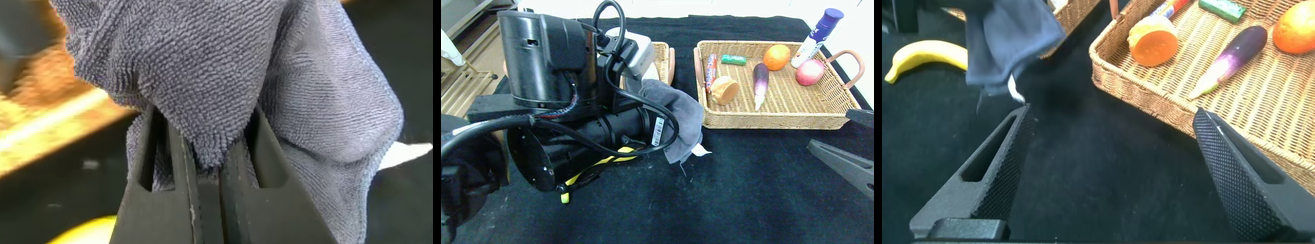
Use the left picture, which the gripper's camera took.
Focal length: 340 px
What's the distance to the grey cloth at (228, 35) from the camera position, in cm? approximately 8.4 centimetres
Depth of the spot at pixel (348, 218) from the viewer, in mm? approximately 131 millimetres
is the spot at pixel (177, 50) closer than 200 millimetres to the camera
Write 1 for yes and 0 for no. 1
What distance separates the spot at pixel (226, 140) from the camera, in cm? approximately 9.0 centimetres
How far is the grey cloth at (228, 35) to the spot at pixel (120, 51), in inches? approximately 1.1 inches
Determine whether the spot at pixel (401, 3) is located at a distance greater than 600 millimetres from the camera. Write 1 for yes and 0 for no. 0
